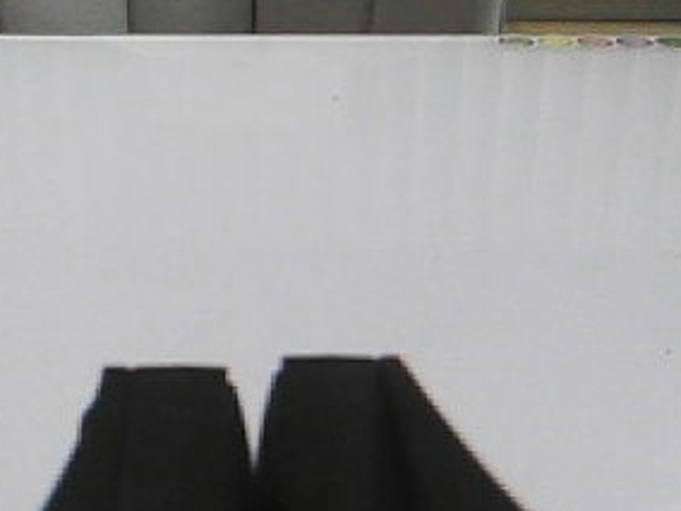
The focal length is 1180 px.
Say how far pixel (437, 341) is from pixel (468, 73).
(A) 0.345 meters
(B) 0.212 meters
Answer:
A
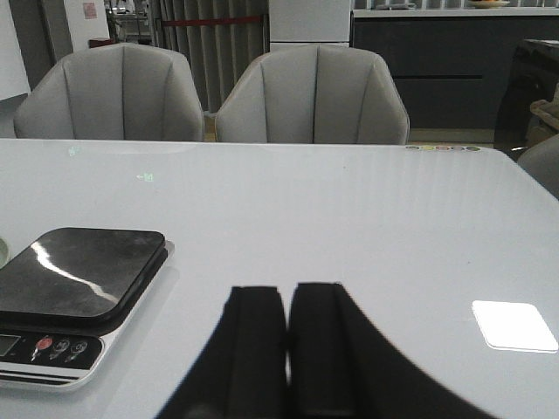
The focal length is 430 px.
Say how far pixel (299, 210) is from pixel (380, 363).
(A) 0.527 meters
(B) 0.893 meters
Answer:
A
